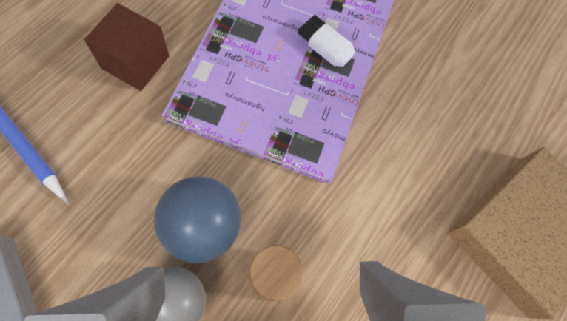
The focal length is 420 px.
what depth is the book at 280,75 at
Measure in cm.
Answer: ~33.6cm
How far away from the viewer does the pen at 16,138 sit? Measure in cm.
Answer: ~29.8cm
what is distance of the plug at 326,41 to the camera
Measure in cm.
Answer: ~33.4cm
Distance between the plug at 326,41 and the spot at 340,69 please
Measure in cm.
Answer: ~2.5cm
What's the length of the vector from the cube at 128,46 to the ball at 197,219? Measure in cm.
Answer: ~14.4cm
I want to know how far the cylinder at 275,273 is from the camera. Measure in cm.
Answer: ~25.1cm
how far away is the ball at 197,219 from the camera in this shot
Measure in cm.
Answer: ~24.6cm
